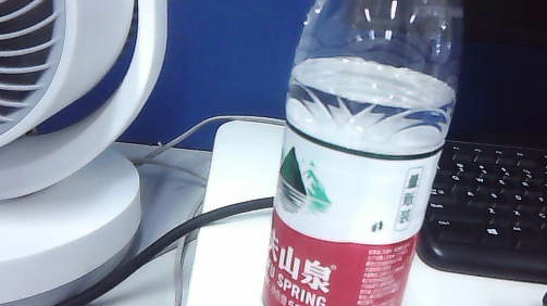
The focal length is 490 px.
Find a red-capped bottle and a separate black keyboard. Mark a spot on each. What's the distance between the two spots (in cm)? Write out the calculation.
Red-capped bottle: pixel (374, 83), depth ≈ 16.6 cm
Separate black keyboard: pixel (514, 212), depth ≈ 35.4 cm
Difference across the image ≈ 15.9 cm
Depth difference = 35.4 − 16.6 = 18.8 cm
Distance = √(difference across the image² + depth difference²) = √(15.9² + 18.8²) = 24.6 cm
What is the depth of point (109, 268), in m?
0.333
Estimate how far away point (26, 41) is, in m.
0.257
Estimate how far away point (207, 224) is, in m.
0.336
